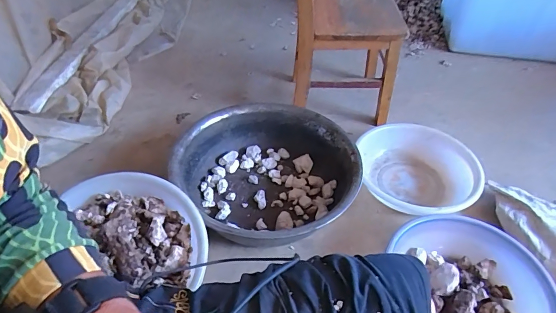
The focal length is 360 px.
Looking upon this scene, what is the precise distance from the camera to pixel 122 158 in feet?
3.523

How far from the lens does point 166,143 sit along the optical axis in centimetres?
108.8

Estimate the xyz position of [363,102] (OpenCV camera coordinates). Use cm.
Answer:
(28.7, -18.1, 124.4)

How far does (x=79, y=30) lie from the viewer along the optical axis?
1414 mm

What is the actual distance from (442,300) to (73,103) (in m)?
1.158

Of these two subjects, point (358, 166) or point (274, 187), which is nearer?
point (358, 166)

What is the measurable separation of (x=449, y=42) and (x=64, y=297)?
163.8 cm

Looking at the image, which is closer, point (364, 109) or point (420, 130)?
point (420, 130)

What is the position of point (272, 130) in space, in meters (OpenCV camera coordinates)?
(-0.016, -0.074, 1.035)

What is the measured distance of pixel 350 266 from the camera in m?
0.369

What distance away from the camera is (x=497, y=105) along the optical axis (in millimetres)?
1243

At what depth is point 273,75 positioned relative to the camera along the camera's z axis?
137.6 cm

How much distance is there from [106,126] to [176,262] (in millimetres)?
672

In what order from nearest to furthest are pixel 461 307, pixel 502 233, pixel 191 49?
pixel 461 307, pixel 502 233, pixel 191 49

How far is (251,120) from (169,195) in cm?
40.7

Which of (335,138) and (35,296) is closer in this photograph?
(35,296)

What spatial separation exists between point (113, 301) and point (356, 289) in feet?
0.715

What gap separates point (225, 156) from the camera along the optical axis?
1.000 meters

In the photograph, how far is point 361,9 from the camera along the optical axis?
110.9cm

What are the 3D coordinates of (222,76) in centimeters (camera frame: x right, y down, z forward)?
(-21.1, -30.2, 138.0)

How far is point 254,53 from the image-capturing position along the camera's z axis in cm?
158.4

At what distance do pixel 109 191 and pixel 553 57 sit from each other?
1546mm

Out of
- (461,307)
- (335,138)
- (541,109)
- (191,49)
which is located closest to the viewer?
(461,307)
